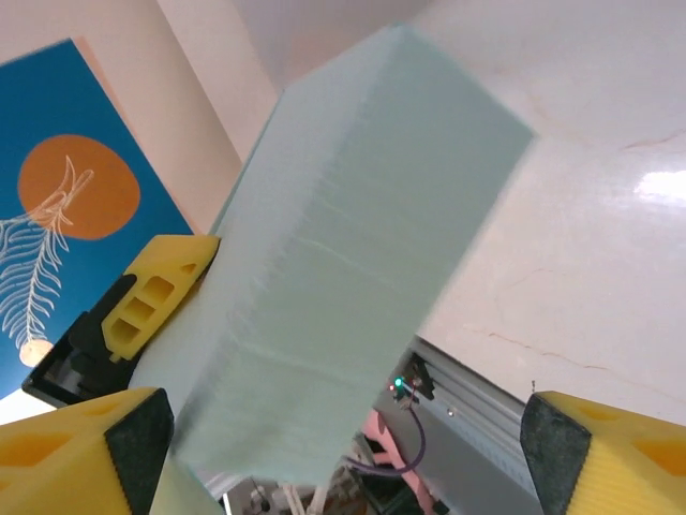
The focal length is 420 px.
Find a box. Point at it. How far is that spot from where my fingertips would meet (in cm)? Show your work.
Where the fingertips would meet: at (347, 408), depth ≈ 9.4 cm
Box: at (354, 268), depth ≈ 8.8 cm
Ahead = object depth − fingertip depth = 8.8 − 9.4 = -0.6 cm
Right of the fingertips ≈ 0.1 cm
Down from the fingertips ≈ -3.1 cm
Total distance = √(ahead² + right² + down²) = √((-0.6)² + 0.1² + (-3.1)²) = 3.2 cm
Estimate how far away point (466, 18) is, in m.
0.181
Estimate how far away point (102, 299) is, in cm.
18.0
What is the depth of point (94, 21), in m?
0.616
